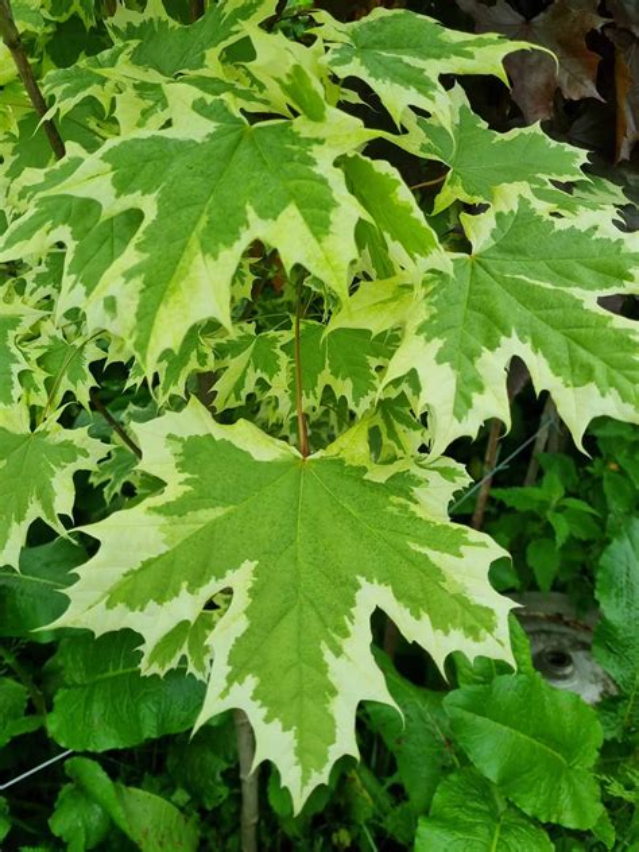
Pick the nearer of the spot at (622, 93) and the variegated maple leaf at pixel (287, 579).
The variegated maple leaf at pixel (287, 579)
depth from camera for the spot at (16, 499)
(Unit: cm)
47.7cm
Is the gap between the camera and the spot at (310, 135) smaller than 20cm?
No
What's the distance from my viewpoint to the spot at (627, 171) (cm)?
56.8cm
